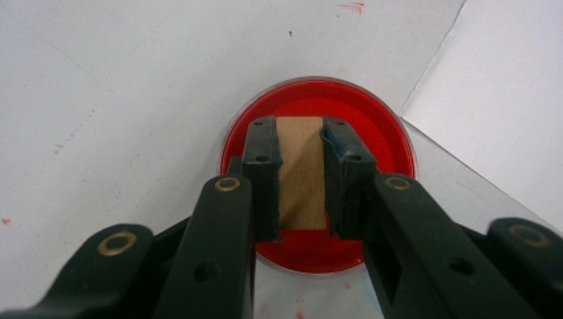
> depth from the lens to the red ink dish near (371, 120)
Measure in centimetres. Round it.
roughly 12 cm
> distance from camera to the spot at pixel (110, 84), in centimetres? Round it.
roughly 14 cm
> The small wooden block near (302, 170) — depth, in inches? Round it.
roughly 4 in
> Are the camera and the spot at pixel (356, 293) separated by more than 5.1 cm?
yes
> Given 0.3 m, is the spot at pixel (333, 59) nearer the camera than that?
yes
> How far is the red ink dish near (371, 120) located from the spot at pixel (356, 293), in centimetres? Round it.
roughly 7 cm
